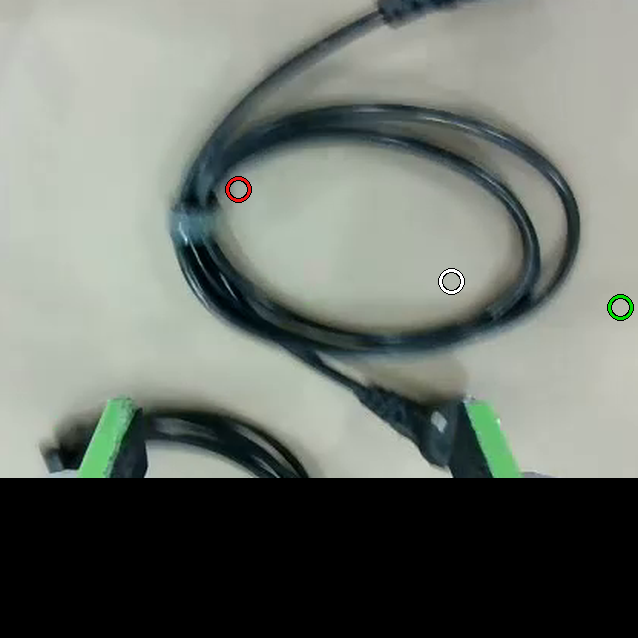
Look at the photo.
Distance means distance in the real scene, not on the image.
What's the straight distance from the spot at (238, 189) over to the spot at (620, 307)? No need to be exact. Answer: 7 inches
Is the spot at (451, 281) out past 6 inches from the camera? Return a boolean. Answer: true
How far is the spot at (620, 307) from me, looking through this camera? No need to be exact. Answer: 9 inches
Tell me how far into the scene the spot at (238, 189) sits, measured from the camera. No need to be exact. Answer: 9 inches
